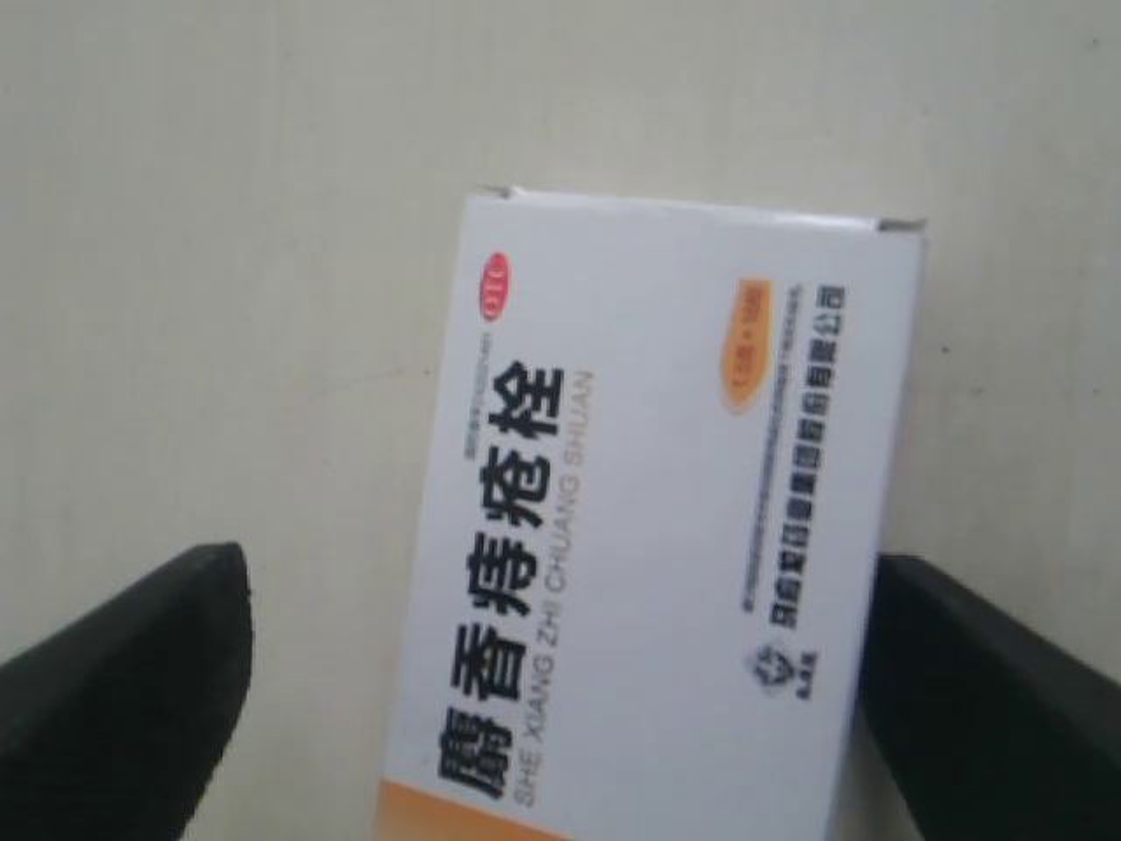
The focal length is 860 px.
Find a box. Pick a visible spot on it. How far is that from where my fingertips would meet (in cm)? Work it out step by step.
Where the fingertips would meet: at (569, 611), depth ≈ 12.0 cm
Box: at (671, 377), depth ≈ 10.8 cm
Ahead = object depth - fingertip depth = 10.8 - 12.0 = -1.2 cm
Right of the fingertips ≈ 1.3 cm
Down from the fingertips ≈ -3.2 cm
Distance = √(ahead² + right² + down²) = √((-1.2)² + 1.3² + (-3.2)²) = 3.7 cm
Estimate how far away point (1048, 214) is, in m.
0.124
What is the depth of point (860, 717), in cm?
12.6
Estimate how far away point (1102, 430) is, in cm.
12.1
